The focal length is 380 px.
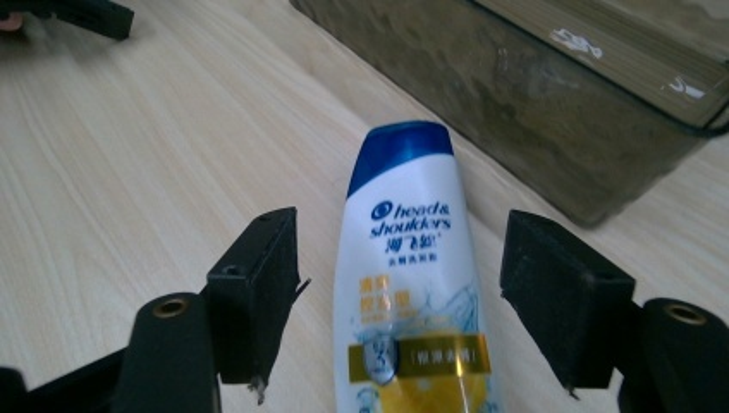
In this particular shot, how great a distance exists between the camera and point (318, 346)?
166 mm

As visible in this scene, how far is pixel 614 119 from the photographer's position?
0.129 meters

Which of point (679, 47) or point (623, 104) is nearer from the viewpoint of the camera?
point (623, 104)

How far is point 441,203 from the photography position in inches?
6.07

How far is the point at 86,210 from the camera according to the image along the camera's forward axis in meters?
0.208

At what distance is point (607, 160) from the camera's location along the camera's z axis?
143 mm

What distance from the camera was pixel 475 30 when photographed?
15.4 centimetres

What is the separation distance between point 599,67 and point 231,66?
0.773 ft

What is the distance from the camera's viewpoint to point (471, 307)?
0.136m

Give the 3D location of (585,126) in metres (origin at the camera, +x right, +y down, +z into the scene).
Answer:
(0.084, -0.030, 0.141)

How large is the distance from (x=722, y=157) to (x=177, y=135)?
0.993ft

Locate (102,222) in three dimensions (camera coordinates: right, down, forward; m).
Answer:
(-0.143, 0.009, 0.203)

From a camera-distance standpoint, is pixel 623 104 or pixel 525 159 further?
pixel 525 159

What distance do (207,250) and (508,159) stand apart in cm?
16.1

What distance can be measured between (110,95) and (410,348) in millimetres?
252

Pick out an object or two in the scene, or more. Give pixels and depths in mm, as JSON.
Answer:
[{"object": "bottle", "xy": [408, 198], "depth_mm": 156}, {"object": "bin", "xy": [533, 95], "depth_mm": 151}]

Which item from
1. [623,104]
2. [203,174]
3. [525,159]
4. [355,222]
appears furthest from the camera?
[203,174]

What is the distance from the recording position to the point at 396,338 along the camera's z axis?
132mm
